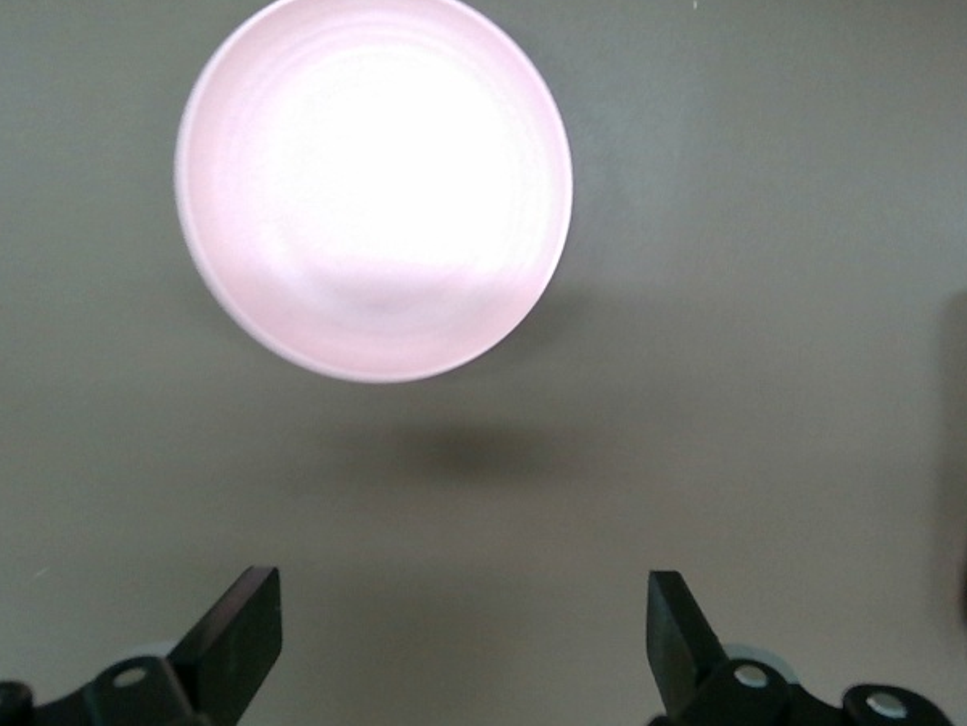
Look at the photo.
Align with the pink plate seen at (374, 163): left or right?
Left.
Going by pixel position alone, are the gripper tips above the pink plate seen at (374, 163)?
No.
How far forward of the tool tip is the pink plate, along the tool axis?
176 mm.
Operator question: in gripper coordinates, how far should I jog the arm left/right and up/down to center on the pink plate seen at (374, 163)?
Left by 59 mm, up by 144 mm.
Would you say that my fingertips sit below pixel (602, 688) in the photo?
No.
